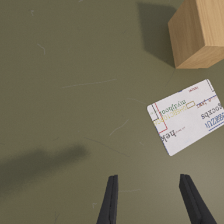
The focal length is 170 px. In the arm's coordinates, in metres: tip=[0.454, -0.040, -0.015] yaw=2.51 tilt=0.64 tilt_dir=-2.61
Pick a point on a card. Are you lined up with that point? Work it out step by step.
Card: at (187, 116)
Where the gripper would land if it went straight down: (123, 167)
Error right in the image: about 0.070 m
Error up in the image: about 0.049 m
Image right, in the arm's axes = (cos(yaw), sin(yaw)) = (cos(2.51), sin(2.51)) = (-0.807, 0.590)
Image up, in the arm's axes = (-sin(yaw), cos(yaw)) = (-0.590, -0.807)
Move = error right * image right + error up * image up = 0.070 * (-0.807, 0.590) + 0.049 * (-0.590, -0.807) = (-0.085, 0.002) m
Target = tip + move = (0.454, -0.040) + (-0.085, 0.002) = (0.369, -0.038) m
Distance to move = sqrt((-0.085)^2 + 0.002^2) = 0.085 m
Lined up (within 0.02 m)? 0.085 >= 0.02, so no
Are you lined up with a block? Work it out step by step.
Block: at (203, 33)
Where the gripper would land if it went straight down: (123, 167)
Error right in the image: about 0.059 m
Error up in the image: about 0.113 m
Image right, in the arm's axes = (cos(yaw), sin(yaw)) = (cos(2.51), sin(2.51)) = (-0.807, 0.590)
Image up, in the arm's axes = (-sin(yaw), cos(yaw)) = (-0.590, -0.807)
Move = error right * image right + error up * image up = 0.059 * (-0.807, 0.590) + 0.113 * (-0.590, -0.807) = (-0.114, -0.056) m
Target = tip + move = (0.454, -0.040) + (-0.114, -0.056) = (0.340, -0.096) m
Distance to move = sqrt((-0.114)^2 + (-0.056)^2) = 0.127 m
Lined up (within 0.02 m)? 0.127 >= 0.02, so no
